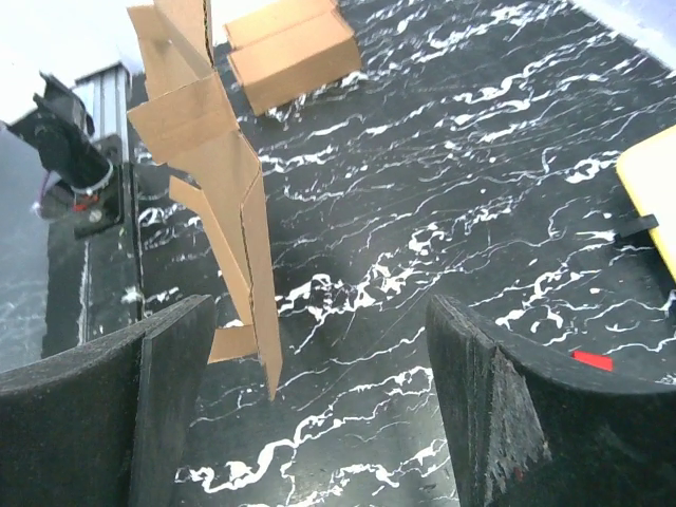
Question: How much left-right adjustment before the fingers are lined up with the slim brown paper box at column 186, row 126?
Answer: left: 6.0 centimeters

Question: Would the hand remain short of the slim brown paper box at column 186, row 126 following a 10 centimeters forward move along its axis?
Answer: no

